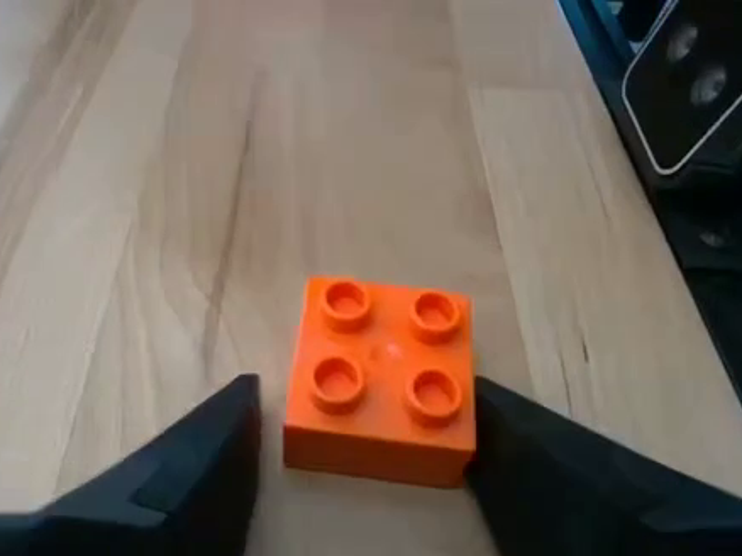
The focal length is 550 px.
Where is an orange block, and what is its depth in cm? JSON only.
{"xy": [380, 422], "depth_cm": 9.3}
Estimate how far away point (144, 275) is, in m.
0.130
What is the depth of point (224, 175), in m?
0.151
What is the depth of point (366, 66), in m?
0.184
